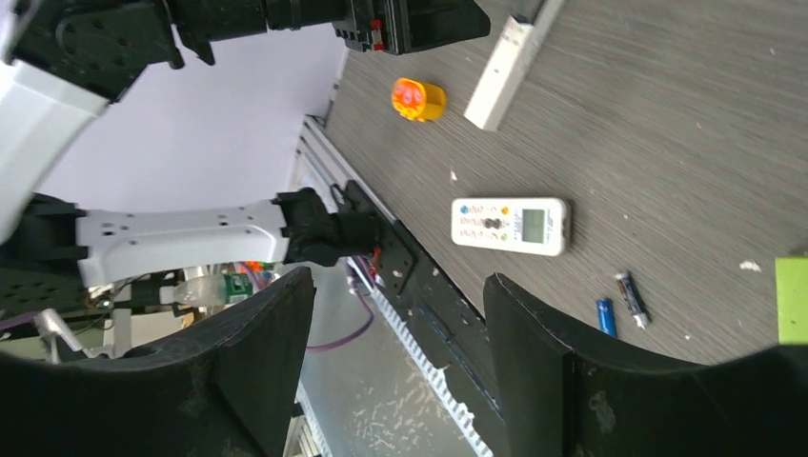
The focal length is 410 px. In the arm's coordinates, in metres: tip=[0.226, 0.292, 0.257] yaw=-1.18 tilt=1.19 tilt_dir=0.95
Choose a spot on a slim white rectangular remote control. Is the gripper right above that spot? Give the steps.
Slim white rectangular remote control: at (506, 224)
Where the gripper would land: (670, 258)
Gap right in the picture ≈ -0.129 m
Gap up in the picture ≈ 0.028 m
Picture right, in the arm's axes = (cos(yaw), sin(yaw)) = (cos(-1.18), sin(-1.18)) = (0.381, -0.925)
Picture up, in the arm's axes = (-sin(yaw), cos(yaw)) = (0.925, 0.381)
Move = gap right * picture right + gap up * picture up = -0.129 * (0.381, -0.925) + 0.028 * (0.925, 0.381) = (-0.023, 0.130) m
New position = tip + move = (0.226, 0.292) + (-0.023, 0.130) = (0.203, 0.422) m
Length of the move = sqrt((-0.023)^2 + 0.130^2) = 0.132 m
Lined up (within 0.02 m)? 0.132 >= 0.02, so no
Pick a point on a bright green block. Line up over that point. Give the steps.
Bright green block: at (789, 266)
Where the gripper would land: (670, 258)
Gap right in the picture ≈ 0.068 m
Gap up in the picture ≈ 0.000 m
Picture right, in the arm's axes = (cos(yaw), sin(yaw)) = (cos(-1.18), sin(-1.18)) = (0.381, -0.925)
Picture up, in the arm's axes = (-sin(yaw), cos(yaw)) = (0.925, 0.381)
Move = gap right * picture right + gap up * picture up = 0.068 * (0.381, -0.925) + 0.000 * (0.925, 0.381) = (0.026, -0.063) m
New position = tip + move = (0.226, 0.292) + (0.026, -0.063) = (0.252, 0.229) m
Length of the move = sqrt(0.026^2 + (-0.063)^2) = 0.068 m
Lined up before the move (within 0.02 m)? 0.068 >= 0.02, so no
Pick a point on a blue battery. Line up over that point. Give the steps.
Blue battery: at (604, 304)
Where the gripper would land: (670, 258)
Gap right in the picture ≈ -0.047 m
Gap up in the picture ≈ -0.038 m
Picture right, in the arm's axes = (cos(yaw), sin(yaw)) = (cos(-1.18), sin(-1.18)) = (0.381, -0.925)
Picture up, in the arm's axes = (-sin(yaw), cos(yaw)) = (0.925, 0.381)
Move = gap right * picture right + gap up * picture up = -0.047 * (0.381, -0.925) + (-0.038) * (0.925, 0.381) = (-0.053, 0.029) m
New position = tip + move = (0.226, 0.292) + (-0.053, 0.029) = (0.173, 0.321) m
Length of the move = sqrt((-0.053)^2 + 0.029^2) = 0.060 m
Lined up before the move (within 0.02 m)? 0.060 >= 0.02, so no
